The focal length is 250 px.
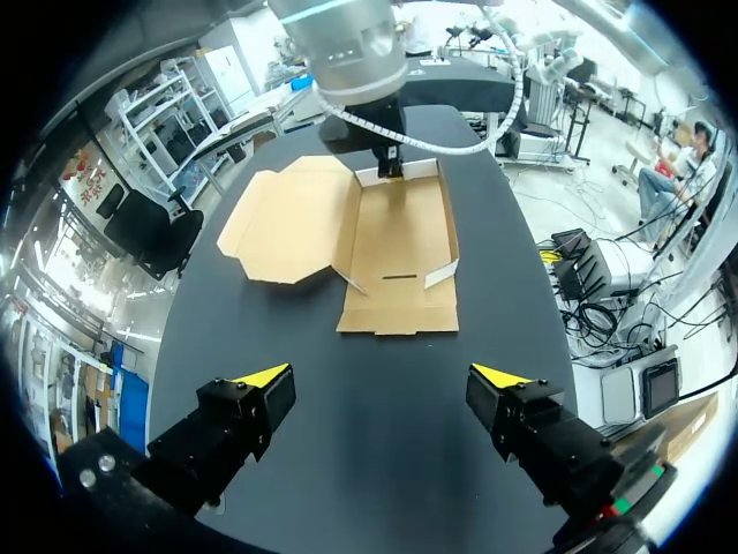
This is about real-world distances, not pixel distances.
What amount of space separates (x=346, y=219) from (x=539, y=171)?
182.2cm

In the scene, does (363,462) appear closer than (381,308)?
Yes

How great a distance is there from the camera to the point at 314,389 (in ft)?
0.86

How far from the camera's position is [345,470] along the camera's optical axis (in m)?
0.21

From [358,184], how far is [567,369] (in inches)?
16.68

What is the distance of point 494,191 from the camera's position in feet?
1.20

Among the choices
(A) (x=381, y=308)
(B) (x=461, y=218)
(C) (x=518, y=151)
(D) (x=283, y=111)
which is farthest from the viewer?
(C) (x=518, y=151)

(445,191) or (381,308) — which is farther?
(445,191)

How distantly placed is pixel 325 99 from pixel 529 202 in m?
1.51

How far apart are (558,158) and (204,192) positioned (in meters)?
3.79

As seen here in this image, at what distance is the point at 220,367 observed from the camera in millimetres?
299

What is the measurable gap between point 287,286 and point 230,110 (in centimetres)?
375.1

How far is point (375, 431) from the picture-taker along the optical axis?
0.23 meters

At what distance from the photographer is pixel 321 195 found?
0.34 meters

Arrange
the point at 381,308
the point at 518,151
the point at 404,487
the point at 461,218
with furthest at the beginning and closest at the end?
1. the point at 518,151
2. the point at 461,218
3. the point at 381,308
4. the point at 404,487

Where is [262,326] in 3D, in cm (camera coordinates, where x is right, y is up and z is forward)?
(-17.1, -5.9, 32.1)

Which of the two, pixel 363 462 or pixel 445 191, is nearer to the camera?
pixel 363 462

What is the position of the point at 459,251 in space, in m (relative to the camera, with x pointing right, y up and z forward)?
(0.108, 0.047, 0.318)

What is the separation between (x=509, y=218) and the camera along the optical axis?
33.0 centimetres

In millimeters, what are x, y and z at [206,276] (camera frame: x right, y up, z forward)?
(-356, 19, 407)

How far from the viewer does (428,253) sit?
0.33m

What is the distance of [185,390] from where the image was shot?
0.29 meters

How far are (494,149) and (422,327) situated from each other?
4.816 ft
